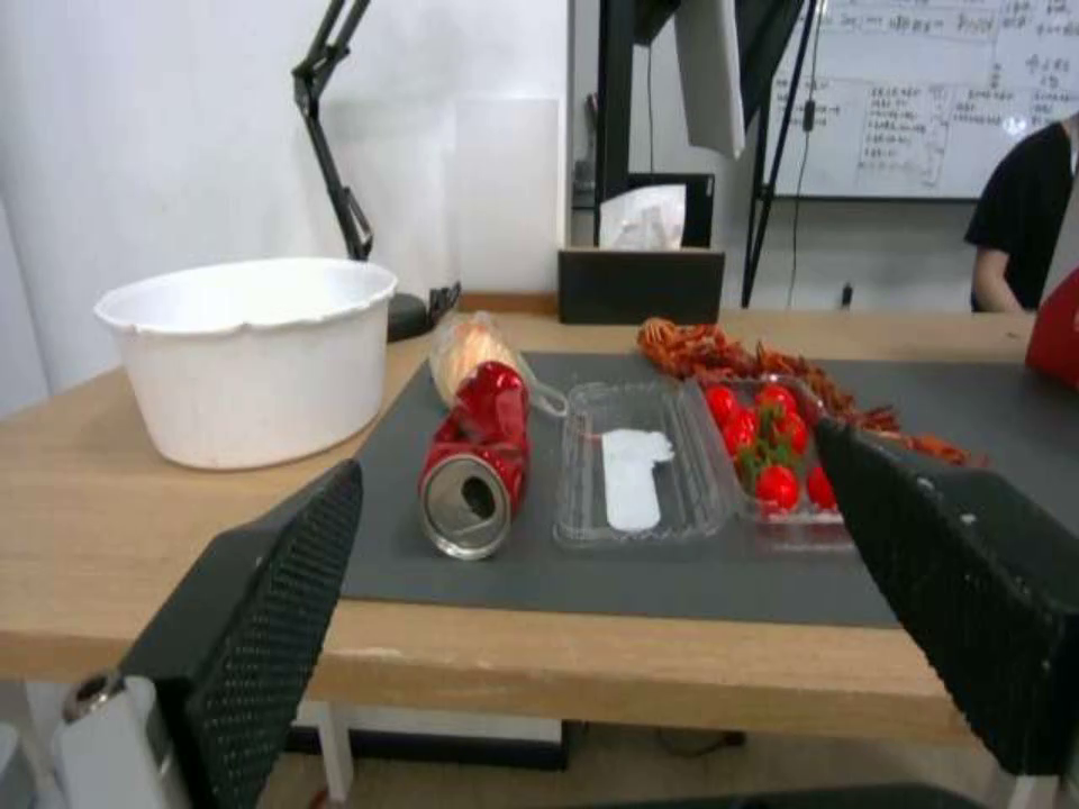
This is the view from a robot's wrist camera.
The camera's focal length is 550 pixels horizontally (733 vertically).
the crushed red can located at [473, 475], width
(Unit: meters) 0.060 meters.
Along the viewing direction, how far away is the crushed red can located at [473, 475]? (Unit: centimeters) 31.4 centimeters.
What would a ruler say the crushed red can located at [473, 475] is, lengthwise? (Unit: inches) 5.3 inches.
